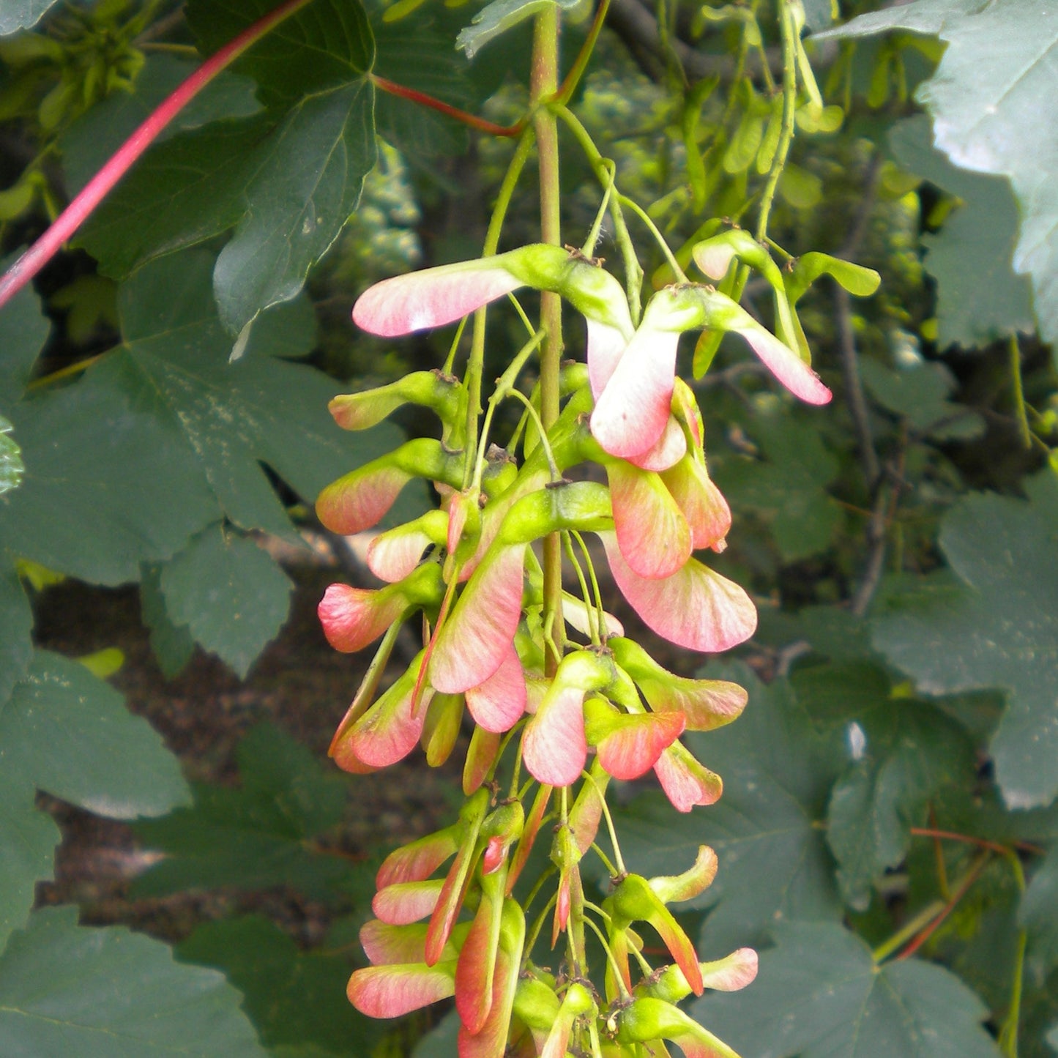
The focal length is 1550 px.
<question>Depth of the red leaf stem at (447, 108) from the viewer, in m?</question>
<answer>0.267 meters.</answer>
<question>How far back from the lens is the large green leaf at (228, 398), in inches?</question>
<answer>13.5 inches.</answer>
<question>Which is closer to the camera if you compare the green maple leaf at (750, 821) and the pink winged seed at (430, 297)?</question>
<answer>The pink winged seed.</answer>
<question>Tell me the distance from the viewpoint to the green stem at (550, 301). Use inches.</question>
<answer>8.7 inches.</answer>
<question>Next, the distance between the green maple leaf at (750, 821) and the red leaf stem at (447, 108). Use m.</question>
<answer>0.191 meters.</answer>
